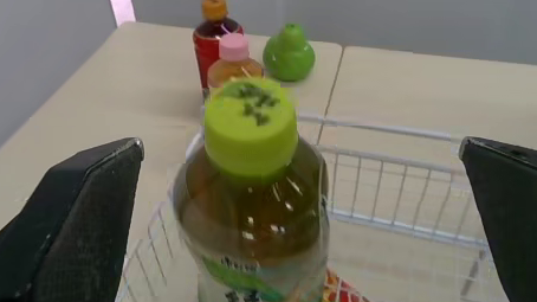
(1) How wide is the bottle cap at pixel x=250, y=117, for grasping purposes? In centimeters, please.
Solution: ~2.8 cm
